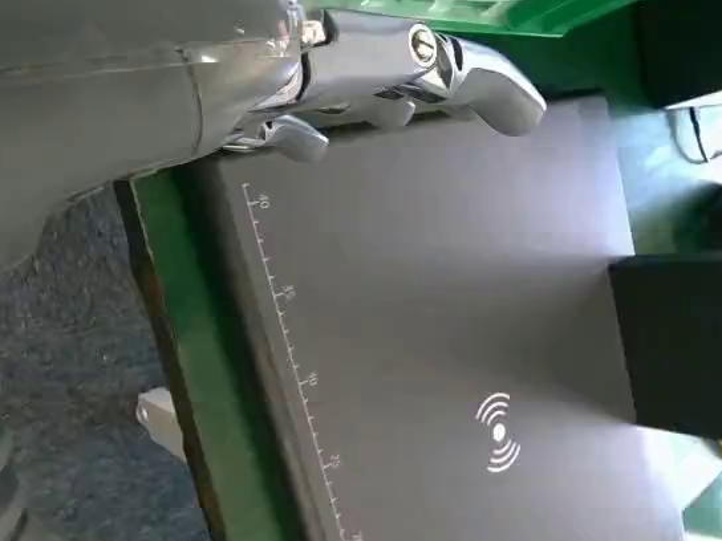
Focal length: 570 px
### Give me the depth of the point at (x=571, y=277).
approx. 45.0 cm

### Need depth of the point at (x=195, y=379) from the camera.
approx. 31.5 cm

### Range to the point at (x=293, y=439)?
approx. 31.0 cm

